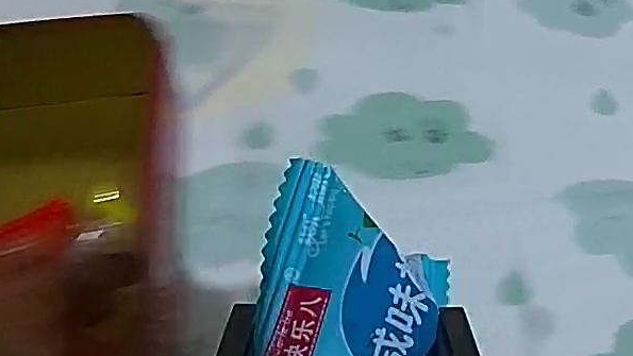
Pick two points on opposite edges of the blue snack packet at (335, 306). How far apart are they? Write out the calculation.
True size ~ 3.2 cm
Edges: (257, 301), (437, 313)
Size in pixels = sqrt((437 - 257)**2 + (313 - 301)**2) = 180 px
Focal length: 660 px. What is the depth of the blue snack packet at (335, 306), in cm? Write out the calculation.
Distance = focal length * true size / size in pixels = 660 * 3.2 / 180 = 11.7 cm
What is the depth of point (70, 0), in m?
0.296
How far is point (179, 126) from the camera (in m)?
0.256
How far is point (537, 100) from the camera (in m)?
0.271
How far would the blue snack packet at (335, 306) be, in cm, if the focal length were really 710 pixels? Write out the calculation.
Distance = focal length * true size / size in pixels = 710 * 3.2 / 180 = 12.6 cm
